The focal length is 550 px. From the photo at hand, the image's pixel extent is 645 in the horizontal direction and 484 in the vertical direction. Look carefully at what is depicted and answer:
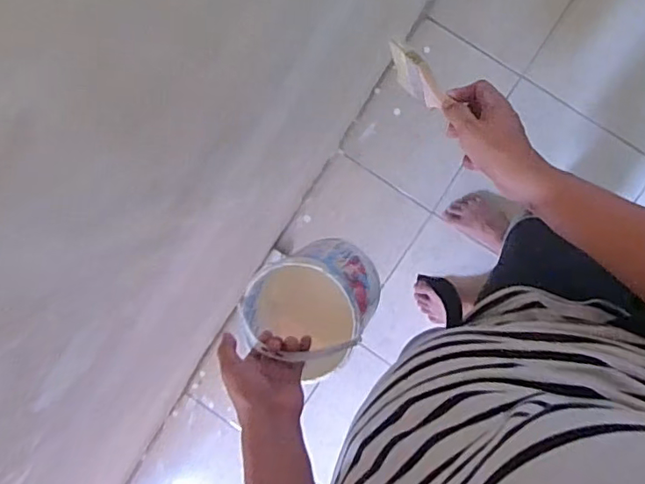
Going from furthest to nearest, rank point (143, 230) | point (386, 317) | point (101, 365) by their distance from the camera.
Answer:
point (386, 317) → point (101, 365) → point (143, 230)

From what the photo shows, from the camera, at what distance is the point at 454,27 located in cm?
126.7

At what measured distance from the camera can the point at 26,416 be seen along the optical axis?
774mm

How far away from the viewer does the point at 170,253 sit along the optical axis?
32.59 inches

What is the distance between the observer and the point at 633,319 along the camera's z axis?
1.658ft

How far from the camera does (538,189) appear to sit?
480mm

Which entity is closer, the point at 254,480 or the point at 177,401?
the point at 254,480

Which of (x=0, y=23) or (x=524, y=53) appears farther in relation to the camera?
(x=524, y=53)

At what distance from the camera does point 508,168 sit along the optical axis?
0.49 m

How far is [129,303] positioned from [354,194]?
2.406 feet

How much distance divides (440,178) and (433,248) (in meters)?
0.19

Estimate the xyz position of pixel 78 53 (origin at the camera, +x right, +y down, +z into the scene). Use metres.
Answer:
(-0.175, -0.138, 0.419)

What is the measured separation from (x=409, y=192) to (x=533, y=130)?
0.34 metres

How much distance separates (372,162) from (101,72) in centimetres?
99.7

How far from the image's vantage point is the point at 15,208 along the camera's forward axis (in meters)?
0.45

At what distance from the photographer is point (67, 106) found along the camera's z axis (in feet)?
1.43

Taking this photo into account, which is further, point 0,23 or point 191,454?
point 191,454

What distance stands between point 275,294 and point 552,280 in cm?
49.3

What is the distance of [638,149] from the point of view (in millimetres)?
1195

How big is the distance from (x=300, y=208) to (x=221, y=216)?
0.56 meters

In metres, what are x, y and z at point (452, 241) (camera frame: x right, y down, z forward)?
(0.351, -0.002, 1.452)

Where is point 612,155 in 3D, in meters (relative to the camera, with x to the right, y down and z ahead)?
(0.687, -0.203, 1.222)

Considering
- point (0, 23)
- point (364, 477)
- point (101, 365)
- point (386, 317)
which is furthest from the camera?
point (386, 317)
